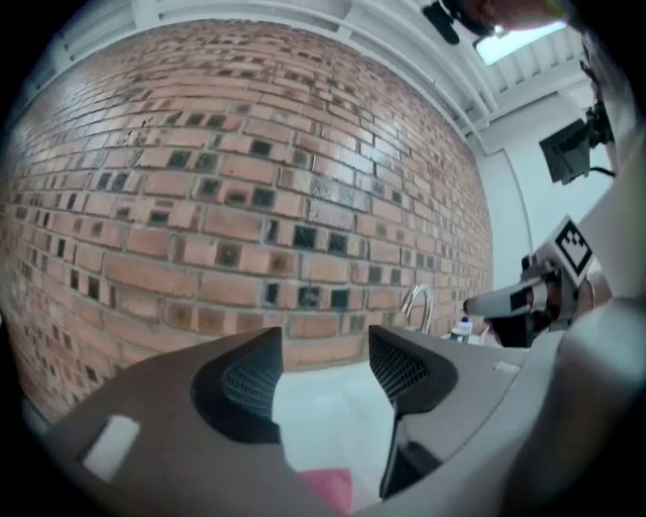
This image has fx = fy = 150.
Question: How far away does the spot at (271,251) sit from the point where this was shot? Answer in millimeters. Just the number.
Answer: 287

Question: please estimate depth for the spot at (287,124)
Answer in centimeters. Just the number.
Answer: 31.1

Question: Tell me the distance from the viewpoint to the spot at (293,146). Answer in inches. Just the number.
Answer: 12.4

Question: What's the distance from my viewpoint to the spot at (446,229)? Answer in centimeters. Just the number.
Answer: 55.6

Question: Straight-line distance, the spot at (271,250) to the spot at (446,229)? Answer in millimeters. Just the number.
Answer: 699

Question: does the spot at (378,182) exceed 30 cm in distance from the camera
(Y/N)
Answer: Y.

